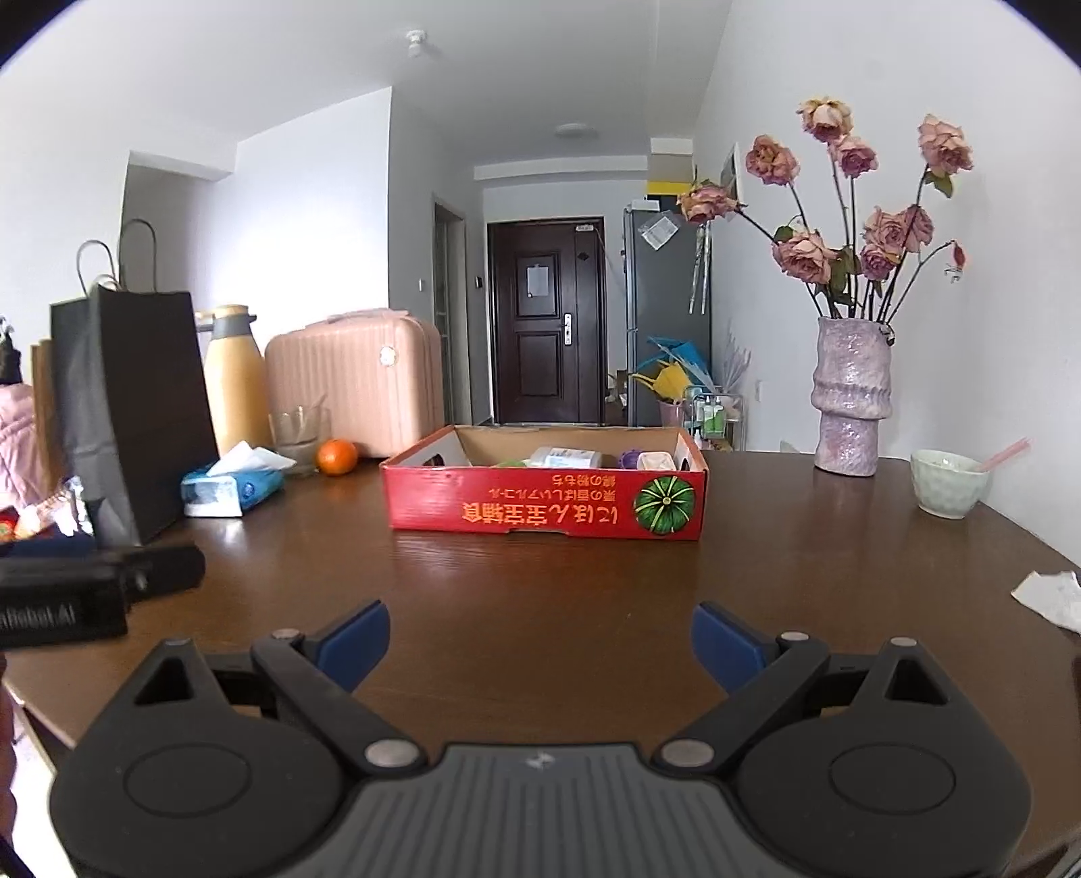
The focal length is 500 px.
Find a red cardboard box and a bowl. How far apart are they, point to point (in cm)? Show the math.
Red cardboard box: at (448, 483), depth ≈ 49.6 cm
Bowl: at (947, 483), depth ≈ 46.9 cm
Offset in the image plane ≈ 58.9 cm
Depth offset = 49.6 - 46.9 = 2.7 cm
Straight-line distance = √(offset in the image plane² + depth offset²) = √(58.9² + 2.7²) = 59.0 cm
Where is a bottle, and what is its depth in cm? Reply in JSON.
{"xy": [234, 367], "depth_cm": 79.8}
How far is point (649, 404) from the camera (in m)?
3.23
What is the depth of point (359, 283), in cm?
280.8
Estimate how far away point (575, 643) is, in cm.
32.7
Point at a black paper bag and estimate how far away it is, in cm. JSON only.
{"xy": [133, 410], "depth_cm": 46.8}
